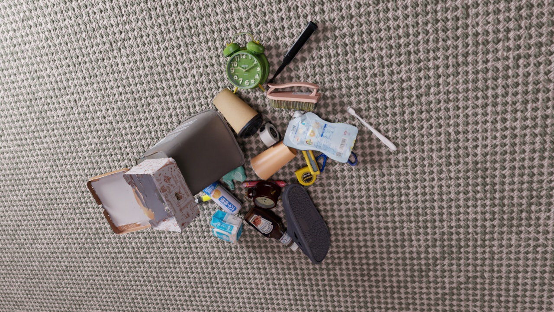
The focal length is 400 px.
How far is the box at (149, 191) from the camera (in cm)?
103.3
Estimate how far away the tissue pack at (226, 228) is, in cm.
127.8
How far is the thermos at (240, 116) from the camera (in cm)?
113.1
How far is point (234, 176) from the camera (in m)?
1.23
